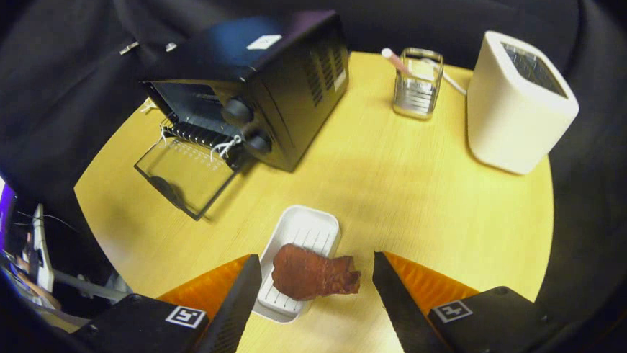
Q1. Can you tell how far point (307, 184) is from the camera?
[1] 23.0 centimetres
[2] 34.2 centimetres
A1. 2

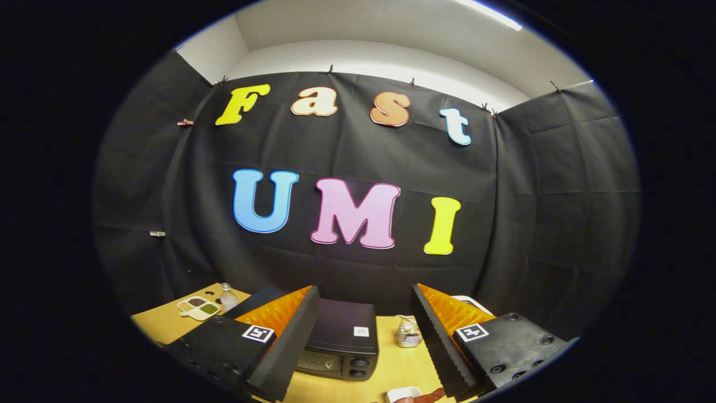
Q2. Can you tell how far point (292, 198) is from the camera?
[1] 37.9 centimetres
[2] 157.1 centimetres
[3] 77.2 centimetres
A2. 3

